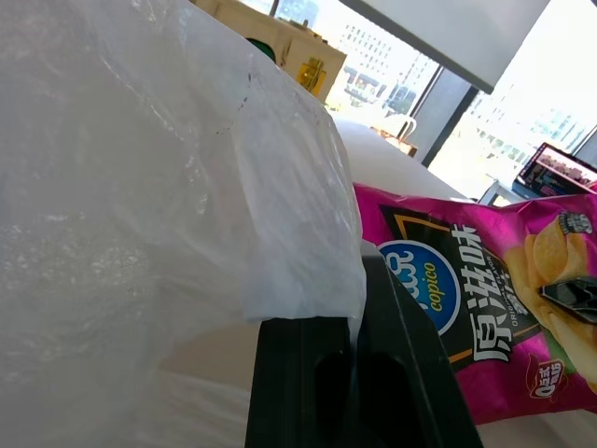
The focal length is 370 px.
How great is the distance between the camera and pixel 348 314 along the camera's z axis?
0.064 metres

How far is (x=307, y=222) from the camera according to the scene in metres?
0.067

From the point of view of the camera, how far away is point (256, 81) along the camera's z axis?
3.15 inches

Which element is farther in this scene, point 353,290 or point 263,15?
point 263,15

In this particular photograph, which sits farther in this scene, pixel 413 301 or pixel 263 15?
pixel 263 15

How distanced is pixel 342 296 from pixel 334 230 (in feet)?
0.040

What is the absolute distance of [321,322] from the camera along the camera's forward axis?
63 mm

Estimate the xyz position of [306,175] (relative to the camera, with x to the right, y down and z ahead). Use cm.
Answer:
(0.1, -1.0, 7.0)

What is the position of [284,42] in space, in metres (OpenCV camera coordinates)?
(-0.020, -0.241, 0.476)

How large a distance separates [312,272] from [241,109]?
3.8 cm

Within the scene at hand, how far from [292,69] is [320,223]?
493mm

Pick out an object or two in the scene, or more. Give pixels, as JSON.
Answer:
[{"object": "film", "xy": [169, 187]}]

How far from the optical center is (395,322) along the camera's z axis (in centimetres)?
6.2

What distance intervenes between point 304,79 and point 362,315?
0.525m

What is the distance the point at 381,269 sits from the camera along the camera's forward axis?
7.1cm

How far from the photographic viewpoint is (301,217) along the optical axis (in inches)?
2.66

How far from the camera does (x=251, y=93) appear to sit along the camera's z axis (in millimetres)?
79
